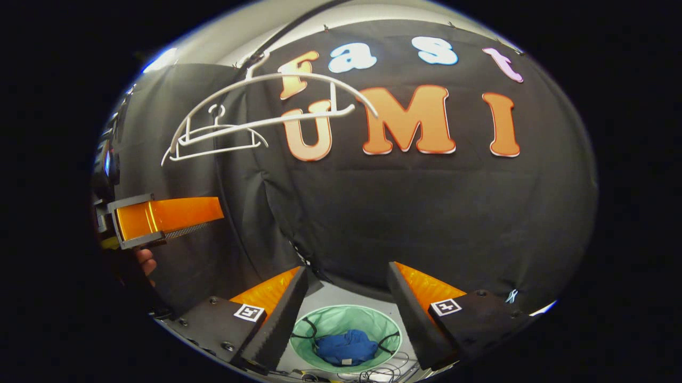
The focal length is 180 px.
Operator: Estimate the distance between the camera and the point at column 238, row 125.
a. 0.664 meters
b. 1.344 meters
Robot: a
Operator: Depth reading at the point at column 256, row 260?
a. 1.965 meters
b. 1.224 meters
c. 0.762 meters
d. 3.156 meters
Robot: c
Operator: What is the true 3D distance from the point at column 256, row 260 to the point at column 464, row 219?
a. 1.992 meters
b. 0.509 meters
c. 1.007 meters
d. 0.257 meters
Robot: c
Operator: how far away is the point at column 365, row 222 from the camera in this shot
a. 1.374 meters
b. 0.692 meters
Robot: b
